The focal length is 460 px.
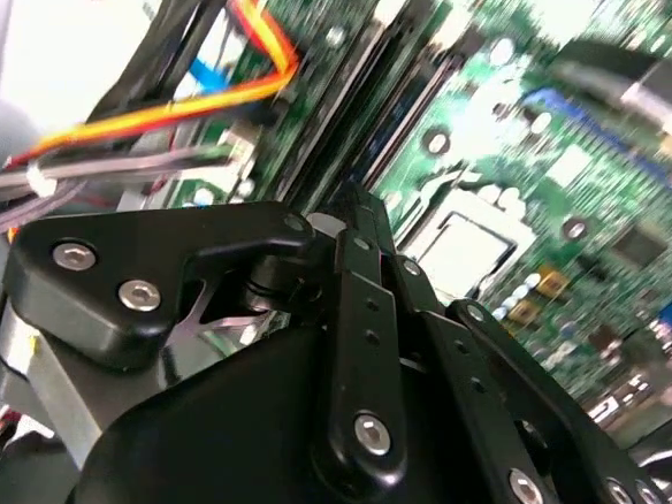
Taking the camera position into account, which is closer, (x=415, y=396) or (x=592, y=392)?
(x=415, y=396)

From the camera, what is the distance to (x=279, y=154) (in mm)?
178

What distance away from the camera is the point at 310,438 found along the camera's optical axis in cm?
6.8

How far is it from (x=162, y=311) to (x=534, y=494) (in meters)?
0.063

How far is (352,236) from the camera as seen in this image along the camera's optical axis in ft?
0.422

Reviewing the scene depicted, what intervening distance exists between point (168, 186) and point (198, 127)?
37mm

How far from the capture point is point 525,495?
66mm

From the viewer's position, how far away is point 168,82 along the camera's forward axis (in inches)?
4.83

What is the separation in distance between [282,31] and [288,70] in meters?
0.030

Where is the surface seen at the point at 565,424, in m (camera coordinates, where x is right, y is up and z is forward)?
(0.048, -0.036, 0.096)

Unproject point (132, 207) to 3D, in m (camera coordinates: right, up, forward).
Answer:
(-0.090, 0.020, 0.198)

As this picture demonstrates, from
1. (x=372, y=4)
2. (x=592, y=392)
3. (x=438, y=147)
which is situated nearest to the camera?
(x=372, y=4)

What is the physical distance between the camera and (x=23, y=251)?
7.0 cm

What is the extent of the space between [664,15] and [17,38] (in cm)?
24.1

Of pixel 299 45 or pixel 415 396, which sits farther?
pixel 299 45

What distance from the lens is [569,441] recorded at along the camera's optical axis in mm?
93

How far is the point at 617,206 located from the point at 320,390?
17.5 centimetres

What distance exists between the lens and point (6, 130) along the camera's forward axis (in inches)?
7.69

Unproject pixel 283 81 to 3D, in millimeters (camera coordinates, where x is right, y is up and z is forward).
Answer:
(-16, 52, 137)

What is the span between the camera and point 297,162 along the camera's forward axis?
0.171 meters

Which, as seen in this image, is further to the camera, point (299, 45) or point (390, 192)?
point (390, 192)

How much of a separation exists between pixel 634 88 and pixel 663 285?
0.482 ft

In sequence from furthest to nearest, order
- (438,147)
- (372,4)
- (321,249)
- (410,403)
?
(438,147) > (372,4) > (321,249) > (410,403)
